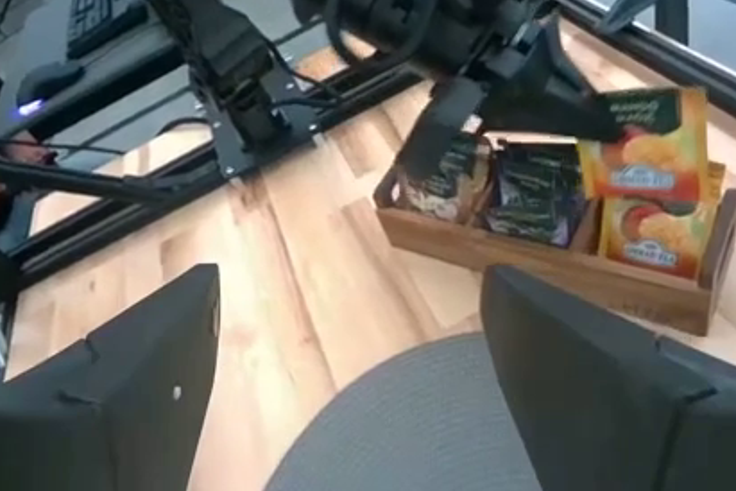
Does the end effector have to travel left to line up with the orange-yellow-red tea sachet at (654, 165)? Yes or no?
no
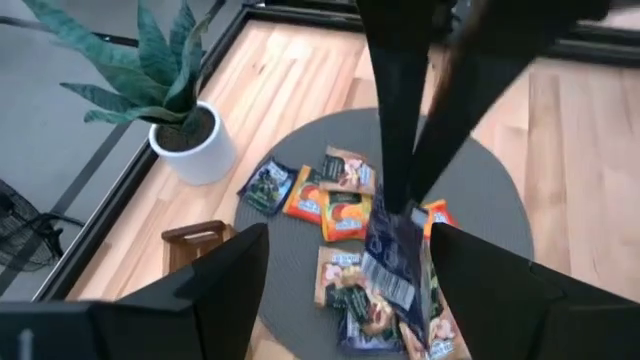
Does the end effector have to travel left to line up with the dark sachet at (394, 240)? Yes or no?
no
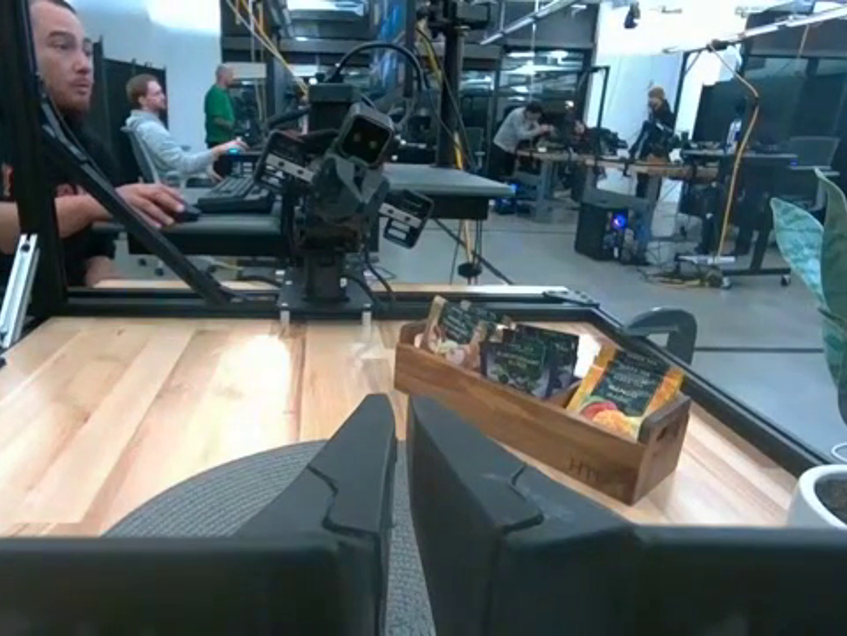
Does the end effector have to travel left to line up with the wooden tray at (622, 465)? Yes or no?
no
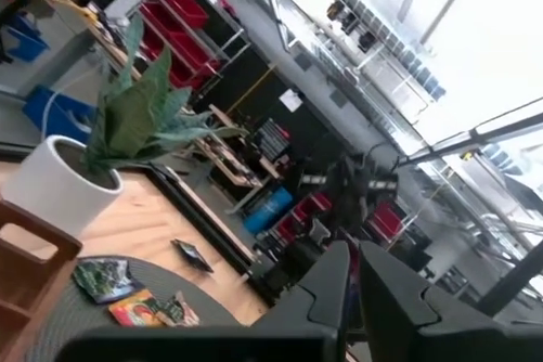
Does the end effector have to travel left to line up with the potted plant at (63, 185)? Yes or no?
yes
